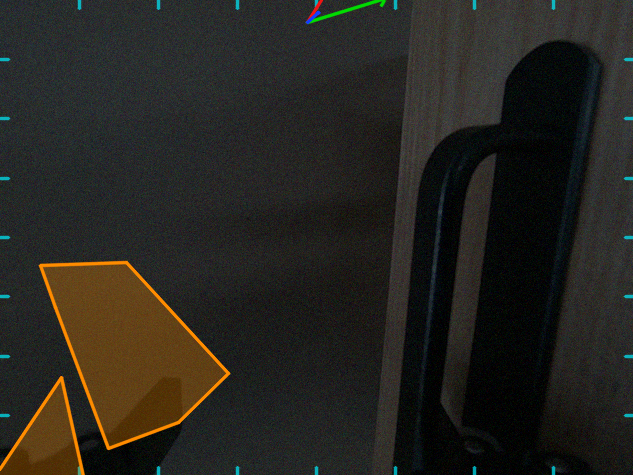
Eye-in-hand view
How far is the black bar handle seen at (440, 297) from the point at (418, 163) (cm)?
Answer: 9.1 centimetres
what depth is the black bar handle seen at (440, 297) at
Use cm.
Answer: 9.6 centimetres
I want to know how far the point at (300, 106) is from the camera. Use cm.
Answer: 32.4 centimetres
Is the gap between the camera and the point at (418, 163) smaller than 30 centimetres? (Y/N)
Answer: Y
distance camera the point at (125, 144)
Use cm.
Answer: 29.8 centimetres
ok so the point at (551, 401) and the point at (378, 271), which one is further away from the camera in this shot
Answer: The point at (378, 271)
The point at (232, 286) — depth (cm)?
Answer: 35.1 centimetres
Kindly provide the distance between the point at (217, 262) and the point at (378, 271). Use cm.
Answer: 15.7 centimetres
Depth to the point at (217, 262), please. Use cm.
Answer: 34.1 centimetres
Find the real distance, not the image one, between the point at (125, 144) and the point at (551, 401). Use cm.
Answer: 31.3 centimetres
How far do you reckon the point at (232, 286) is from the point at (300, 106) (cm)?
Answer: 17.0 centimetres
